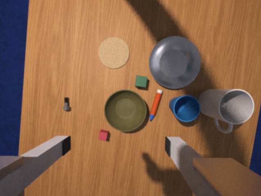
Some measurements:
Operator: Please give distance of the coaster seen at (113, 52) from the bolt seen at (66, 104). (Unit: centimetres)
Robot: The estimated distance from the bolt seen at (66, 104) to the coaster seen at (113, 52) is 22.8 cm.
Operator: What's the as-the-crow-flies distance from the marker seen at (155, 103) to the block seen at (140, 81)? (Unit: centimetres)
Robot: Measured in 3D, the distance from the marker seen at (155, 103) to the block seen at (140, 81) is 8.8 cm.
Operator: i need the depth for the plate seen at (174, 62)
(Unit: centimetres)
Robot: The distance between the lens and the plate seen at (174, 62) is 45.4 cm.
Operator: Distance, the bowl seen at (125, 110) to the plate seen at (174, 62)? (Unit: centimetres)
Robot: The straight-line distance between the bowl seen at (125, 110) and the plate seen at (174, 62) is 22.5 cm.
